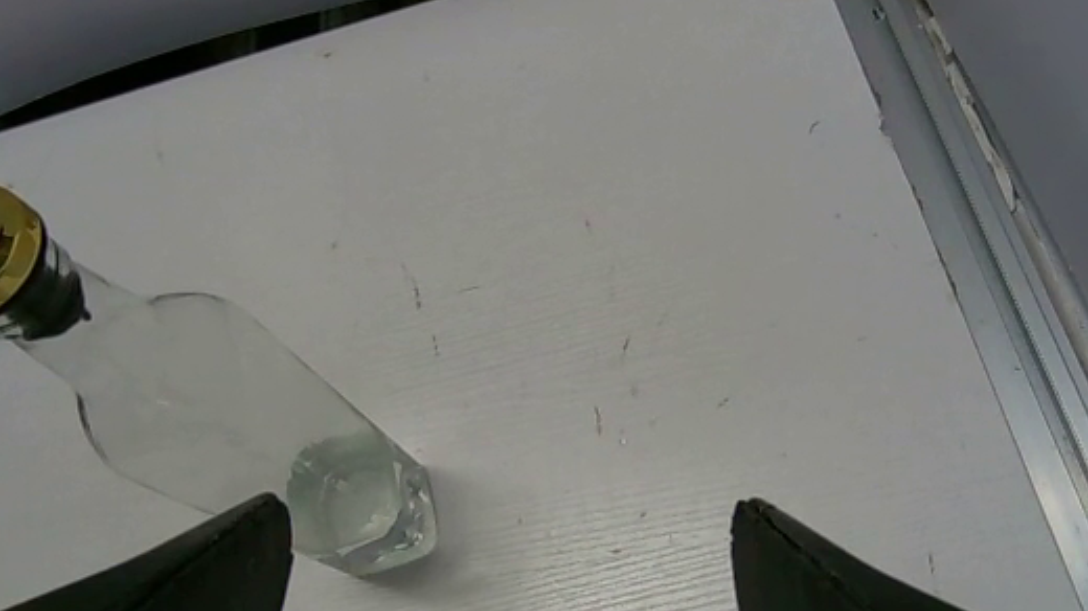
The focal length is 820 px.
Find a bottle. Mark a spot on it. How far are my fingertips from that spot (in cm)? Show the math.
Where the fingertips would meet: pixel (509, 516), depth ≈ 14.9 cm
Bottle: pixel (201, 411), depth ≈ 25.5 cm
Ahead = object depth - fingertip depth = 25.5 - 14.9 = 10.6 cm
Right of the fingertips ≈ -10.1 cm
Down from the fingertips ≈ -2.1 cm
Total distance = sqrt(ahead^2 + right^2 + down^2) = sqrt(10.6^2 + (-10.1)^2 + (-2.1)^2) = 14.8 cm
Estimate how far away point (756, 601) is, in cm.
13.3
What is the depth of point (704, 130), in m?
0.473
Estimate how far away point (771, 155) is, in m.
0.459
